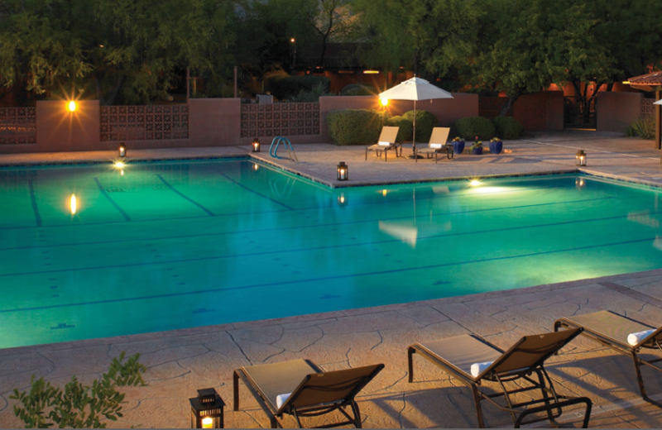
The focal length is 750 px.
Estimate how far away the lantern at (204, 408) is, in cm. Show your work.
Endpoints: (206, 388), (206, 428)
Actual size ≈ 22.9 cm
Size in pixels = 428 − 388 = 40 px
Distance from the camera = focal length × actual size / size in pixels = 750 × 22.9 / 40 = 429.4 cm
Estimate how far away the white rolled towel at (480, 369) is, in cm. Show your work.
Endpoints: (474, 377), (492, 361)
Actual size ≈ 15.7 cm
Size in pixels = √((492 − 474)² + (377 − 361)²) = 24 px
Distance from the camera = focal length × actual size / size in pixels = 750 × 15.7 / 24 = 490.6 cm
